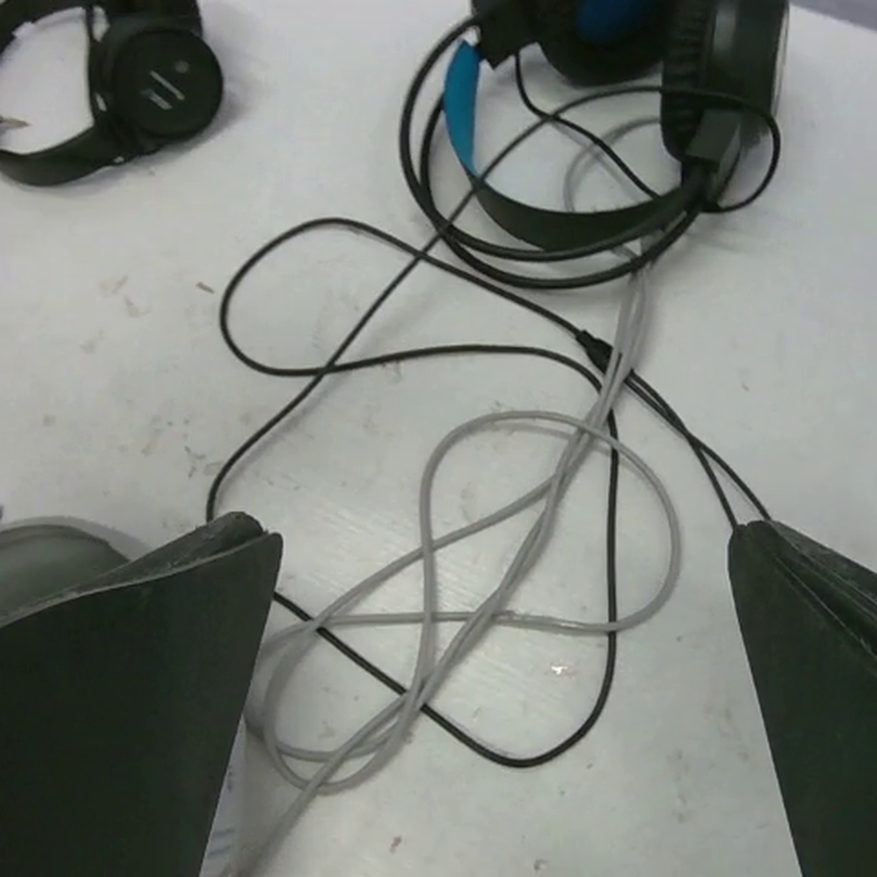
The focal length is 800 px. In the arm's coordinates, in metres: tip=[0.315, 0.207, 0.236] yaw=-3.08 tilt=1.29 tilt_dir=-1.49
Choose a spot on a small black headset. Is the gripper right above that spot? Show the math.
Small black headset: pixel (94, 83)
Where the gripper would land: (536, 682)
Offset right in the image ~ -0.247 m
Offset up in the image ~ 0.325 m
Image right, in the arm's axes = (cos(yaw), sin(yaw)) = (cos(-3.08), sin(-3.08)) = (-0.998, -0.062)
Image up, in the arm's axes = (-sin(yaw), cos(yaw)) = (0.062, -0.998)
Move = offset right * image right + offset up * image up = -0.247 * (-0.998, -0.062) + 0.325 * (0.062, -0.998) = (0.267, -0.309) m
Goal = tip + move = (0.315, 0.207) + (0.267, -0.309) = (0.582, -0.102) m
Length of the move = sqrt(0.267**2 + (-0.309)**2) = 0.408 m
Lined up (within 0.02 m)? 0.408 >= 0.02, so no
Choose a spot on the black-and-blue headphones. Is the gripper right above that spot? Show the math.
Black-and-blue headphones: pixel (697, 77)
Where the gripper would land: (536, 682)
Offset right in the image ~ 0.086 m
Offset up in the image ~ 0.279 m
Image right, in the arm's axes = (cos(yaw), sin(yaw)) = (cos(-3.08), sin(-3.08)) = (-0.998, -0.062)
Image up, in the arm's axes = (-sin(yaw), cos(yaw)) = (0.062, -0.998)
Move = offset right * image right + offset up * image up = 0.086 * (-0.998, -0.062) + 0.279 * (0.062, -0.998) = (-0.069, -0.284) m
Goal = tip + move = (0.315, 0.207) + (-0.069, -0.284) = (0.246, -0.077) m
Length of the move = sqrt((-0.069)**2 + (-0.284)**2) = 0.292 m
Lined up (within 0.02 m)? 0.292 >= 0.02, so no
